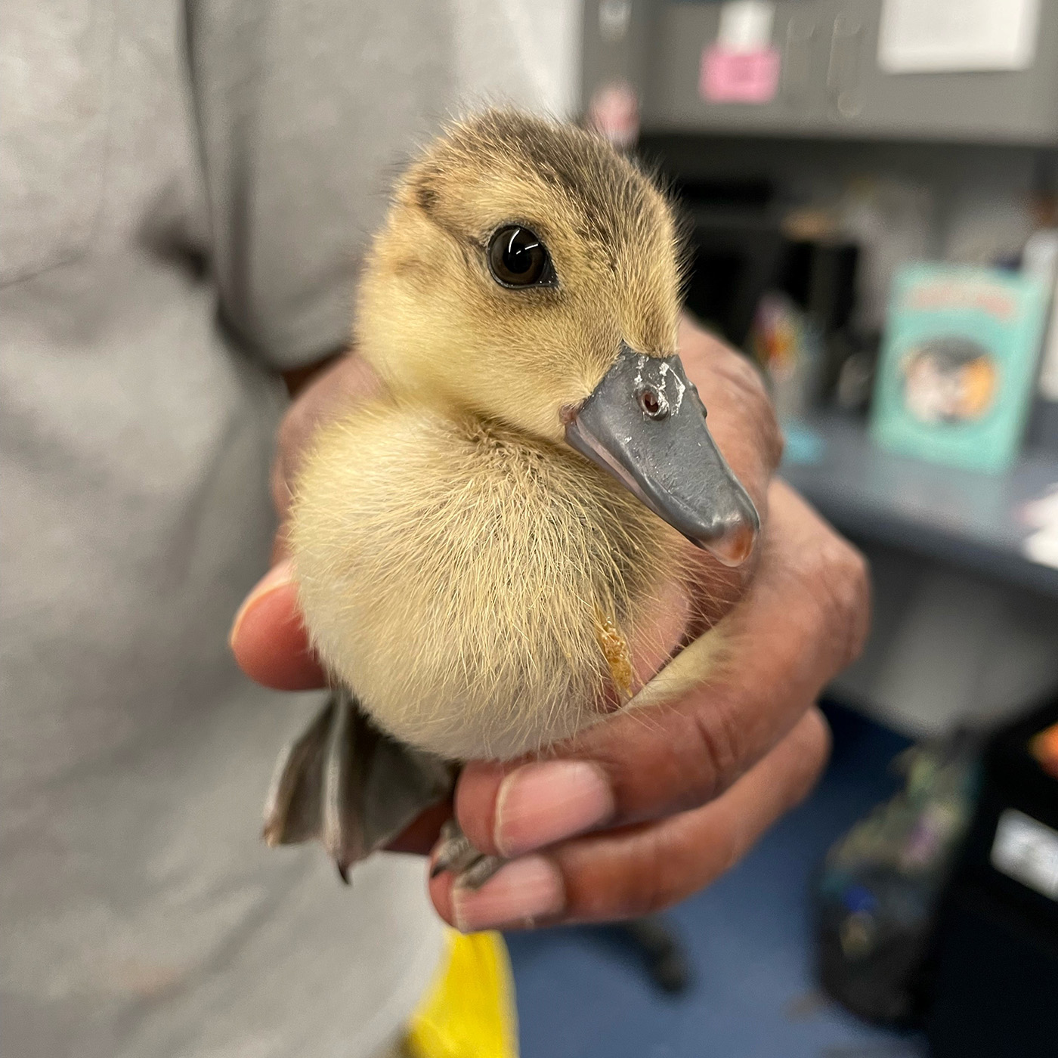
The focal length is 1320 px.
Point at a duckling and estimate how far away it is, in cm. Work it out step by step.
Position in the image: (499, 481)
Opposite edges: (345, 867), (583, 131)
Size in the image = sqrt((583 - 345)^2 + (867 - 131)^2) = 774 px
Real size ≈ 11.0 cm
Depth = focal length * real size / size in the image = 1320 * 11.0 / 774 = 18.8 cm
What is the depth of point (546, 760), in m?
0.200
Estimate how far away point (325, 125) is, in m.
0.239
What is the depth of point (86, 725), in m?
0.226
